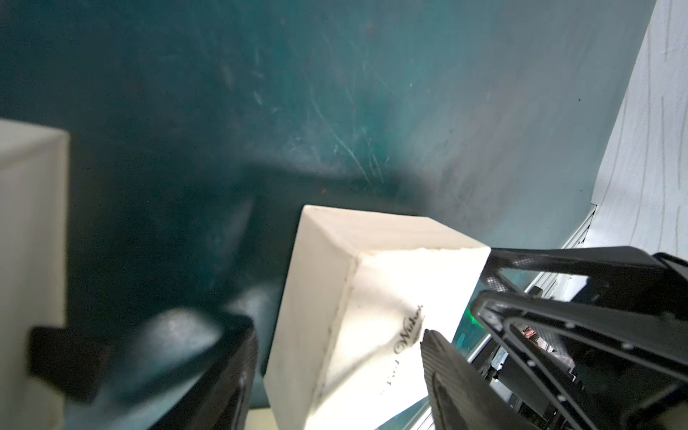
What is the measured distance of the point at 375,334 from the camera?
0.082 m

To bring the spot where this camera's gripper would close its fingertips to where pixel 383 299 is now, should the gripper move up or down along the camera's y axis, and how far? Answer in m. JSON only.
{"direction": "up", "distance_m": 0.023}

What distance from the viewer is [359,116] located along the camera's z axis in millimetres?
87

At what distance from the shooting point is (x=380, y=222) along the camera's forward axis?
0.097m

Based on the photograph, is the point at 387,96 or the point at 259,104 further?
the point at 387,96

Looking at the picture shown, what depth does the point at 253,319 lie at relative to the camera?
91mm

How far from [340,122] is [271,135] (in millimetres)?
25

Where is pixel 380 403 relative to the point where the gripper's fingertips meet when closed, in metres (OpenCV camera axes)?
(0.015, 0.024, 0.004)

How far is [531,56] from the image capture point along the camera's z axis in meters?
0.140

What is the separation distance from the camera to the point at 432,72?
10.1cm

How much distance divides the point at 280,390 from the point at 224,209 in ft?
0.231

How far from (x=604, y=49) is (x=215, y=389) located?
1.090 ft

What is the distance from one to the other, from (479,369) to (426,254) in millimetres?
289

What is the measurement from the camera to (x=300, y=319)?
0.084m

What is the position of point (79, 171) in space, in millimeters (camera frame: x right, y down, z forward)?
(-58, -8, 52)

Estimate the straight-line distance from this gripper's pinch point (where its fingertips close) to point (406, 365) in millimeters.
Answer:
29

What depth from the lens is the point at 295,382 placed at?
0.282ft

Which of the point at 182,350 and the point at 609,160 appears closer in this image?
the point at 182,350

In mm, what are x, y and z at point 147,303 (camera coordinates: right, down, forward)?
(-56, 25, 69)

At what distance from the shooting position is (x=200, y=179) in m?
0.066

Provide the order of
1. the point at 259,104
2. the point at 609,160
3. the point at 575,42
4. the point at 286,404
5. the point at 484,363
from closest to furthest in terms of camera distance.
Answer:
the point at 259,104, the point at 286,404, the point at 575,42, the point at 484,363, the point at 609,160

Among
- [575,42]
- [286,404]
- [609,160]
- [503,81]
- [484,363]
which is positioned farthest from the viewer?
[609,160]

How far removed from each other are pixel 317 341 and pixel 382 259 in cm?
3.3

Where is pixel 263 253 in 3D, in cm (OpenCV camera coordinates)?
(-2.8, 1.5, 8.5)

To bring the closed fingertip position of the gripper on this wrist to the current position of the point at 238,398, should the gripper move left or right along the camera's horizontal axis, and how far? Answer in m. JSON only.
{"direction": "left", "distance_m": 0.035}
